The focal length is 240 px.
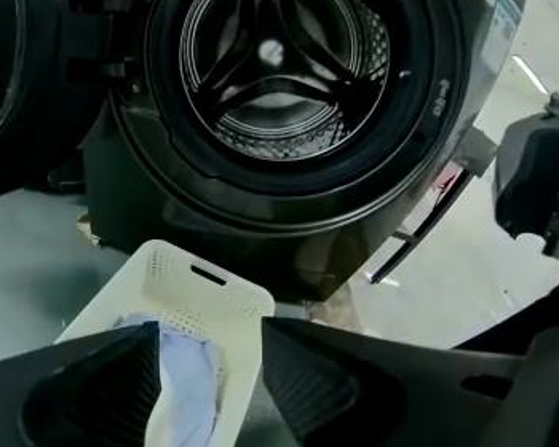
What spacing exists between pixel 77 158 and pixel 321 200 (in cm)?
54.2

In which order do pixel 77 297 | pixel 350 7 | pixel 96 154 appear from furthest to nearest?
pixel 350 7
pixel 77 297
pixel 96 154

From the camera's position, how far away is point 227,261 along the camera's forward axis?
0.501 m

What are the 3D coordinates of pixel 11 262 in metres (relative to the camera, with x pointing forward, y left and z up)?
(0.324, 0.573, -0.110)

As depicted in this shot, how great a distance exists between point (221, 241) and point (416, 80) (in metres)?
0.414

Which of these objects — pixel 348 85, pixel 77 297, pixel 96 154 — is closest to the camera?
pixel 96 154

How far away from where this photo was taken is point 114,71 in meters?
0.211

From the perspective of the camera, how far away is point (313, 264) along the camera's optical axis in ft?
1.696

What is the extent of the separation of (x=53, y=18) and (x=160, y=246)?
375mm

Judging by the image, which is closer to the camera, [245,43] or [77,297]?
[77,297]

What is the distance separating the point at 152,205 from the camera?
389 mm

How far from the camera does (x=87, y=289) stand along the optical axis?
1.276 ft

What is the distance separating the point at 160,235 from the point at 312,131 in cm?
56.0

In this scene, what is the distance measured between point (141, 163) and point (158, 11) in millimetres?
219

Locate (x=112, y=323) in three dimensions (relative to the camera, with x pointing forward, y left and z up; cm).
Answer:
(33.1, 26.9, -18.0)

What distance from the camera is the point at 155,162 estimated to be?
1.100ft

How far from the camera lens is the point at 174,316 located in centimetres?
45.0

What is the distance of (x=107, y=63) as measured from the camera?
0.198m

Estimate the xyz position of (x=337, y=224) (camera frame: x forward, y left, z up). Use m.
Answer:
(0.433, -0.101, -0.002)

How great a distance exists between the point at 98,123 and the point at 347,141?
1.354 ft

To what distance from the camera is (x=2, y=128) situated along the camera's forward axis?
0.147 meters

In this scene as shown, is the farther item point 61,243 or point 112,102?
point 61,243

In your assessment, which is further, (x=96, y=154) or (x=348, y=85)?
(x=348, y=85)
